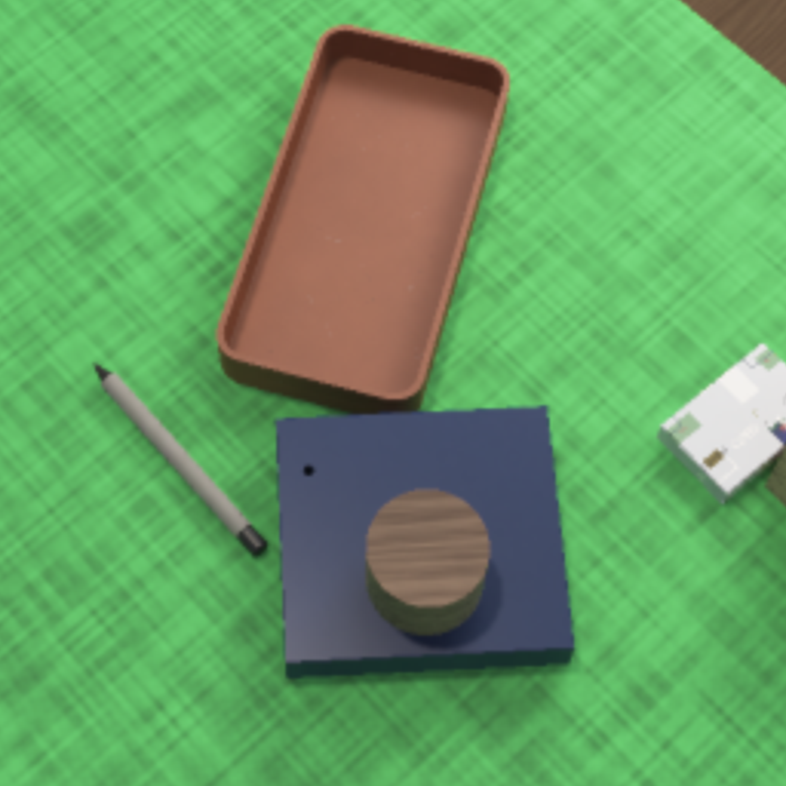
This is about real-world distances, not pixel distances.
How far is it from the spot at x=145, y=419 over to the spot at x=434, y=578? 6.4 inches
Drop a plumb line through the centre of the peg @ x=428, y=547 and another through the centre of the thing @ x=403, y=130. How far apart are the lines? 7.1 inches
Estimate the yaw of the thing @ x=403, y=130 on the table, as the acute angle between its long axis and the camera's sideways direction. 75 degrees
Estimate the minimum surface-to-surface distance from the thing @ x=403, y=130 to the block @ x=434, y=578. 0.2 inches
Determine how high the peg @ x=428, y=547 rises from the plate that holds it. 1.5 inches
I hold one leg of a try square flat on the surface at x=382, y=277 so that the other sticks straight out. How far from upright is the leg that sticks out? 0 degrees
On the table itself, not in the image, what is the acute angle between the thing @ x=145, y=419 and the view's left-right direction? 48 degrees
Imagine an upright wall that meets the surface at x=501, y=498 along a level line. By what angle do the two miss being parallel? 90 degrees
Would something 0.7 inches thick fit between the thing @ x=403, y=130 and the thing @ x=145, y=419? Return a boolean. True
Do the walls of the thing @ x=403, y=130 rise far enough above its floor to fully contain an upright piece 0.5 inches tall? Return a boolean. True
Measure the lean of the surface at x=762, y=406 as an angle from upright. 90 degrees
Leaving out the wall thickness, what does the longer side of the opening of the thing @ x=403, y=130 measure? 7.1 inches
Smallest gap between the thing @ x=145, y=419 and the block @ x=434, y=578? 0.2 inches
